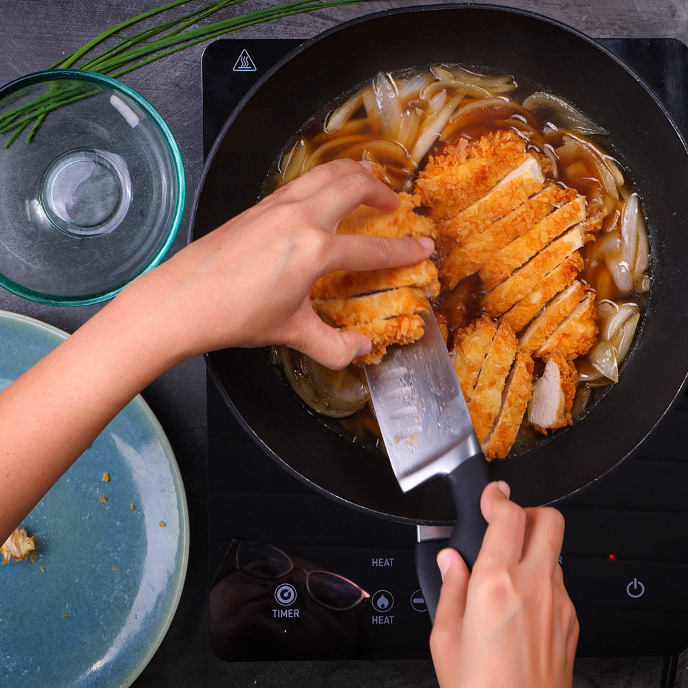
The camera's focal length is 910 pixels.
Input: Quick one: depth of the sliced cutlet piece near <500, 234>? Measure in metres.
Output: It's roughly 0.493 m from the lens.
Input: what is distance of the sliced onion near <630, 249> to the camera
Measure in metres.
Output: 0.505 m, roughly.
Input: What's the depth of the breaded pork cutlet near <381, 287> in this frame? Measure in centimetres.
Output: 45.6 cm.
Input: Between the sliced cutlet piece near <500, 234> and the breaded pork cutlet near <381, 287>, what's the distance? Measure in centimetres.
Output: Roughly 8.1 cm.
